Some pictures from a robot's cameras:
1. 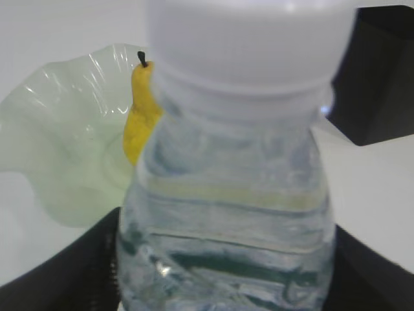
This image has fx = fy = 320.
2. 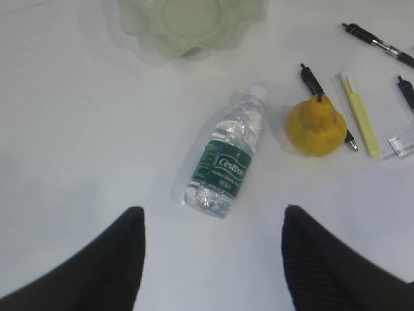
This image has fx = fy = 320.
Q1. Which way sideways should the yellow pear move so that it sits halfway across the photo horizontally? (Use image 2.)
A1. Left

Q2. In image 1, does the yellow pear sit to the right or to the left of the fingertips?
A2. Left

